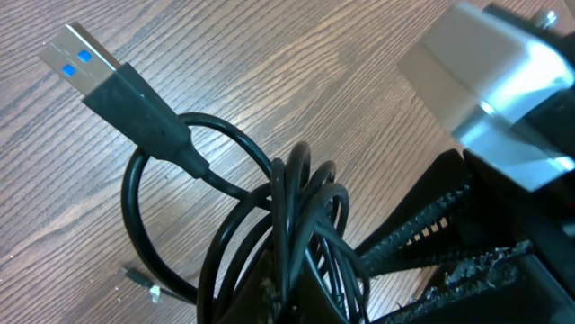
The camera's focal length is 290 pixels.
- distance camera to pixel (418, 148): 422 millimeters.
- camera-to-pixel (48, 205) distance: 261 millimeters.
- pixel (162, 215) camera range: 294 millimeters.
- extra depth of pixel (175, 94) over pixel (529, 243): 218 millimeters.
- distance camera to pixel (77, 146): 273 millimeters.
- straight-line distance pixel (77, 146) to pixel (162, 215): 101 millimeters.
- pixel (253, 53) distance from lens: 346 millimeters.
